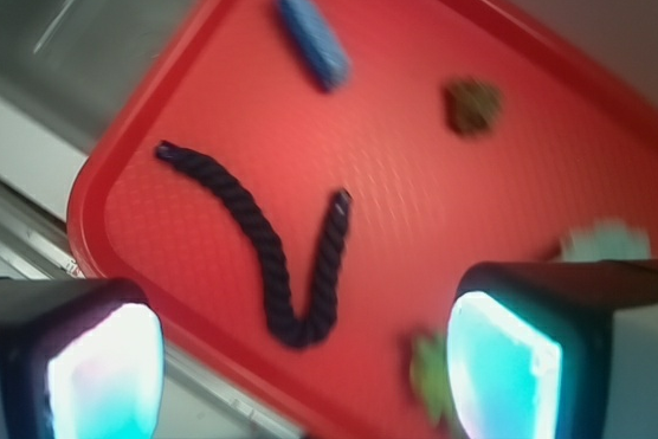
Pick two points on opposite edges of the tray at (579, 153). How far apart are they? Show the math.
True size: about 33.3 cm
Opposite edges: (256, 396), (522, 14)
Size in pixels = sqrt((522 - 256)^2 + (396 - 14)^2) = 465 px
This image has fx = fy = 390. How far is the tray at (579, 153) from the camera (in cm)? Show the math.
Depth = focal length * true size / size in pixels = 390 * 33.3 / 465 = 27.9 cm
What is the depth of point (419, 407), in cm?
26.5
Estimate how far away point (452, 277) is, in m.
0.277
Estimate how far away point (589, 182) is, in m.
0.292
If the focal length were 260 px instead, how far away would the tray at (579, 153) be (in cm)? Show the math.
Depth = focal length * true size / size in pixels = 260 * 33.3 / 465 = 18.6 cm
